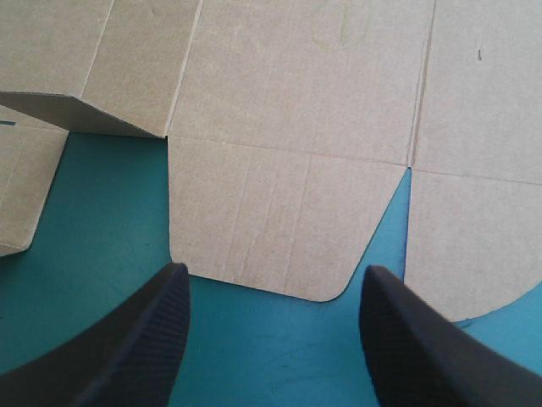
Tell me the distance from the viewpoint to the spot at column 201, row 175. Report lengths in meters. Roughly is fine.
The spot at column 201, row 175 sits about 0.31 meters away.
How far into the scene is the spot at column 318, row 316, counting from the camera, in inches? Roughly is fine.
That's 11 inches.
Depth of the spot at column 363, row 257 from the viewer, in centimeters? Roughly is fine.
The spot at column 363, row 257 sits about 27 centimeters away.
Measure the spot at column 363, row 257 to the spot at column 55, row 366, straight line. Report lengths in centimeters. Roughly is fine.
Straight line: 23 centimeters.
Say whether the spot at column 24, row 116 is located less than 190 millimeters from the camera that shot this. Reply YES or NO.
NO.
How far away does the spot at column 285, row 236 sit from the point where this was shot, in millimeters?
I'd say 287 millimeters.
